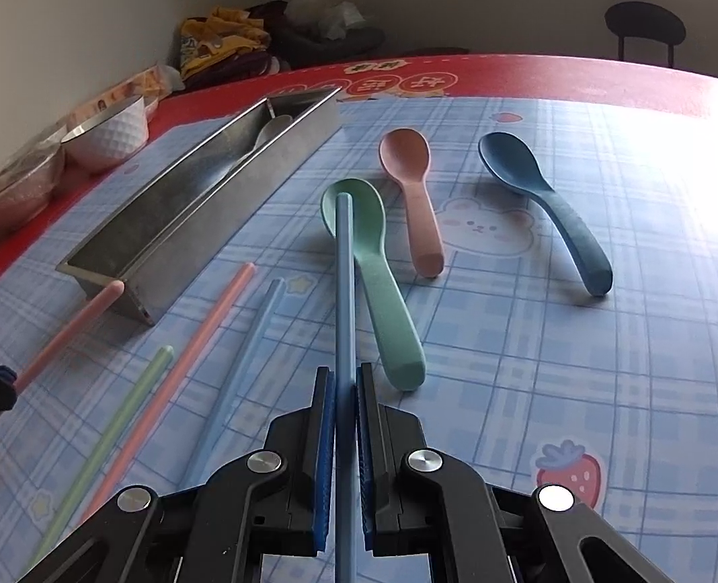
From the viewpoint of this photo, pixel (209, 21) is 36.6 inches away.
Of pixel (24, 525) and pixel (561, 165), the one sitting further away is pixel (561, 165).
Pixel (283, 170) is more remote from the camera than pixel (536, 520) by 9.9 inches.
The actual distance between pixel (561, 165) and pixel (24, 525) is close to 15.7 inches.
